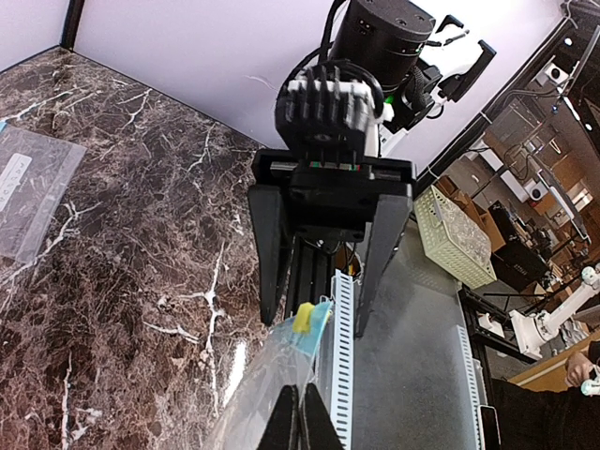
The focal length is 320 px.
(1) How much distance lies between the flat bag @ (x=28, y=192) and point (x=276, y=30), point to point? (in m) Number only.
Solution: 0.563
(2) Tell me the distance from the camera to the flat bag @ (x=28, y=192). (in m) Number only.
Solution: 0.341
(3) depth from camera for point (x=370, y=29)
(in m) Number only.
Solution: 0.168
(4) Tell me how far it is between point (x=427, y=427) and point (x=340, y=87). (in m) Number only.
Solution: 0.559
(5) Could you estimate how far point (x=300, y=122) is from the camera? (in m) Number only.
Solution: 0.125
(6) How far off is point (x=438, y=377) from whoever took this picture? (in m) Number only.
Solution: 0.536
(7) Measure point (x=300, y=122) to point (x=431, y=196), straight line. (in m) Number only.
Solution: 0.771
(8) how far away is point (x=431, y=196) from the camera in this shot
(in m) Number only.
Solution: 0.801
